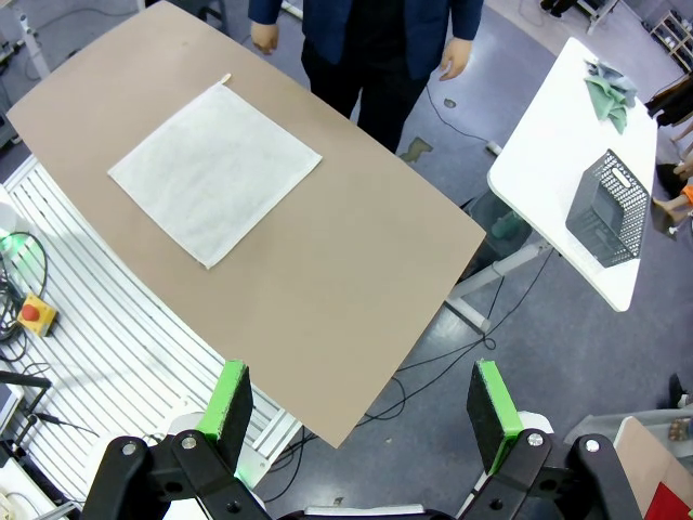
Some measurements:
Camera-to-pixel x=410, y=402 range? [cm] That's 164 centimeters.
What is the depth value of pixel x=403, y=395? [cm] Somewhere near 165 centimeters.
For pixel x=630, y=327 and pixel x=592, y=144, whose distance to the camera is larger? My answer is pixel x=630, y=327.
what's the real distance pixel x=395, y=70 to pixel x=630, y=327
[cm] They're about 221 centimeters apart.
